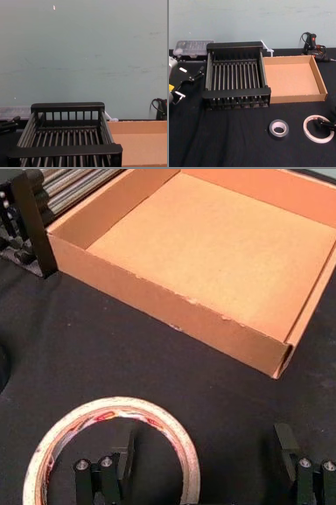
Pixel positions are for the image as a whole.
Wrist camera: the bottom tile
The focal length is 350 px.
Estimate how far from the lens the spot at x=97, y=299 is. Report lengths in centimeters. ~27.4 centimeters
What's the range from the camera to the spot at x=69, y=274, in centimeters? ~28.8 centimeters
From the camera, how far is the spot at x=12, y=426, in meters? ~0.213 meters
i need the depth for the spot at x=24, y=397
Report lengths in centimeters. ~22.4 centimeters
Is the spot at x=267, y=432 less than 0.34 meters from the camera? yes
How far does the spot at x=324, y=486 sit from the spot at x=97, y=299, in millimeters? ~202 millimeters
